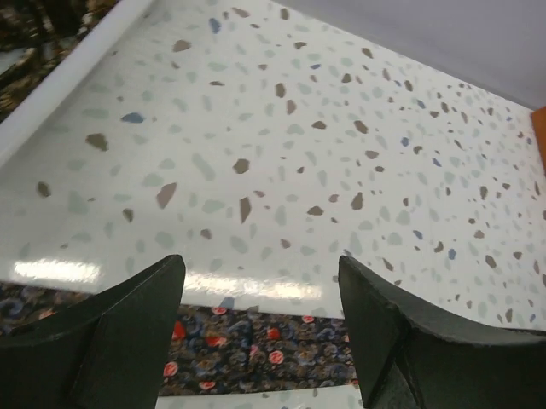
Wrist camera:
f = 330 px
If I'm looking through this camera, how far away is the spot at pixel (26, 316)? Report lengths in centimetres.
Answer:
roughly 23.1cm
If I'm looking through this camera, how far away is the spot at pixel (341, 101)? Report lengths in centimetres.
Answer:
roughly 41.8cm
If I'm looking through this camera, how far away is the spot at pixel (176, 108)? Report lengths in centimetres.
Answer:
roughly 32.6cm
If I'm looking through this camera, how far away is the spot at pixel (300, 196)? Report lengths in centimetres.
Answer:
roughly 35.3cm
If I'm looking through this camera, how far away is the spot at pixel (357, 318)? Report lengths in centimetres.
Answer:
roughly 11.6cm
